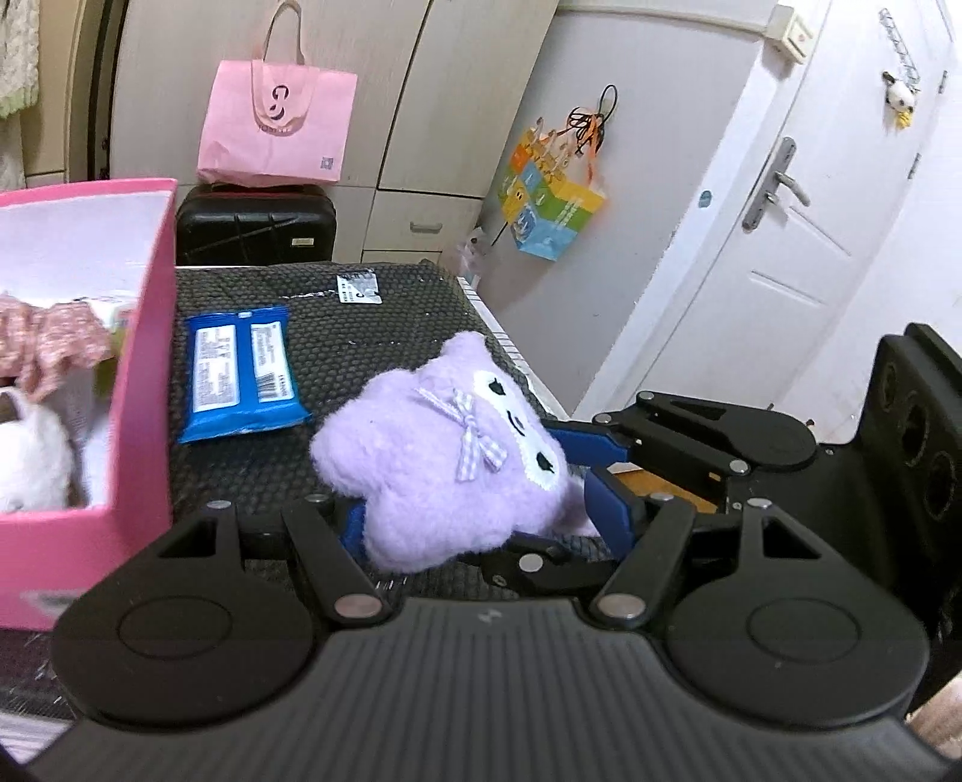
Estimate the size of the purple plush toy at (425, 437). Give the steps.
Actual size ≈ 6.7 cm
Edge pixels: (387, 372), (491, 548)
Size in the image = √((491 − 387)² + (548 − 372)²) = 204 px
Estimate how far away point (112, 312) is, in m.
0.22
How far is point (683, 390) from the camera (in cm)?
109.6
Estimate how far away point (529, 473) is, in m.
0.14
